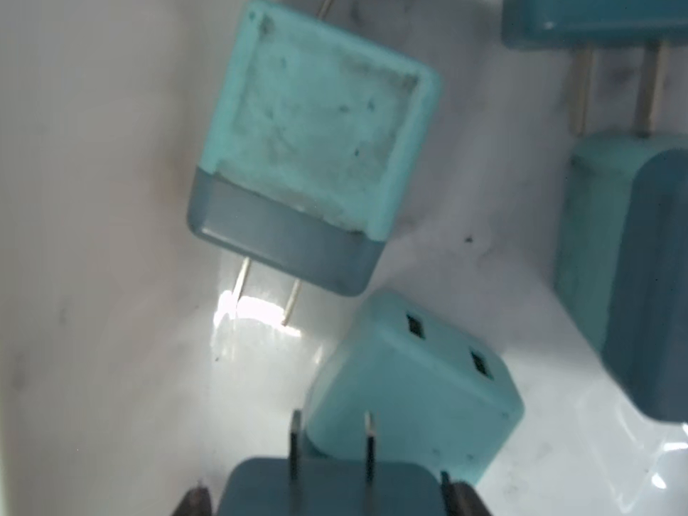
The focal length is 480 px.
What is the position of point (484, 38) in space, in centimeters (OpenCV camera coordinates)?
(3.1, -4.6, 11.0)

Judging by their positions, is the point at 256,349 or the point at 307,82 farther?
the point at 256,349

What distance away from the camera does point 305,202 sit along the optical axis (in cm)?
9.5

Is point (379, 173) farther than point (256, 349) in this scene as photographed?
No

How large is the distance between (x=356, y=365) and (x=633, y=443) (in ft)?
0.30

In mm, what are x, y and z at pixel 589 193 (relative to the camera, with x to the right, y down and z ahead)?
(52, -13, 109)

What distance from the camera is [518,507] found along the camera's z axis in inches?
5.97

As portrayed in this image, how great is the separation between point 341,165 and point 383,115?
0.01 metres

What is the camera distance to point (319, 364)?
13.9 cm

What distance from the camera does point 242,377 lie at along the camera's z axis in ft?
0.47

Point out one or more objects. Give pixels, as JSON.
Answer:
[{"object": "white storage box", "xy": [65, 187]}]

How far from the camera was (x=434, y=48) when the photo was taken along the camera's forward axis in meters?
0.11

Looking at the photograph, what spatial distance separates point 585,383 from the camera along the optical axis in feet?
0.46

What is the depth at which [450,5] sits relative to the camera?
10.8 centimetres

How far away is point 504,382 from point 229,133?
0.08 m

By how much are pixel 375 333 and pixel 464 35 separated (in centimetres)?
6.5

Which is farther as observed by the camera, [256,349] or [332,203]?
[256,349]

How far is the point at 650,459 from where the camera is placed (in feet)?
0.47
